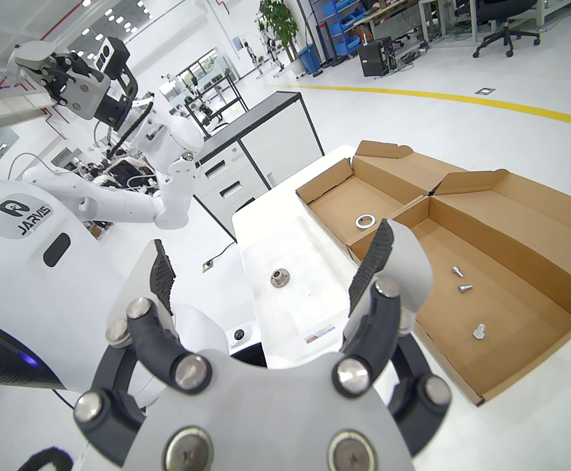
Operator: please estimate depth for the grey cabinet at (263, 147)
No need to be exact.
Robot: approximately 1.0 m
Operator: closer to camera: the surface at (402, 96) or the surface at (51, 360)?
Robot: the surface at (51, 360)
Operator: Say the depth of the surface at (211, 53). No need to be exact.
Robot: approximately 4.3 m
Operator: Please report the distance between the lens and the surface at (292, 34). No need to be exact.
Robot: approximately 3.7 m
